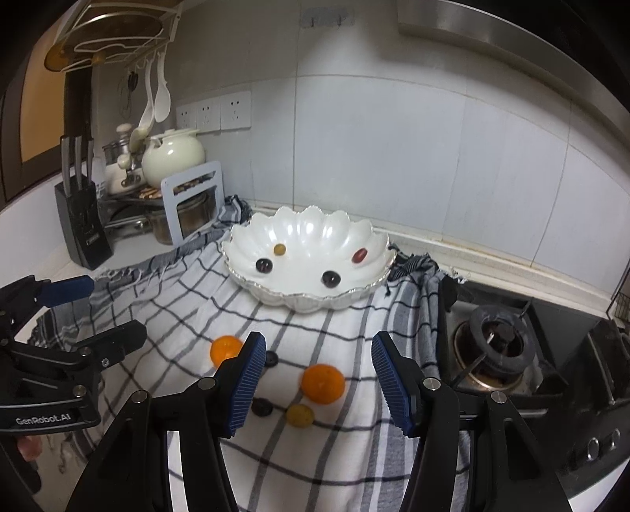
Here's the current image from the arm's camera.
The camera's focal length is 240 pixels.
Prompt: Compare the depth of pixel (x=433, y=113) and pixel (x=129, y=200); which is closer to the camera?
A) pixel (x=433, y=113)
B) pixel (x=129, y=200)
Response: A

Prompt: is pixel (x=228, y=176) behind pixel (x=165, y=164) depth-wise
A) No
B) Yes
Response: B

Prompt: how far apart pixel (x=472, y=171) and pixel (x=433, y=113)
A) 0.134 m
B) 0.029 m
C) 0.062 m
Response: A

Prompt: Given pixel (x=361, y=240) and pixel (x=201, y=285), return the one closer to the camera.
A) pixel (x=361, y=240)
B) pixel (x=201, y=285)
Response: B

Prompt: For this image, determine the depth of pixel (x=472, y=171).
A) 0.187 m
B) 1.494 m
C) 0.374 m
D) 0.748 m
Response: C

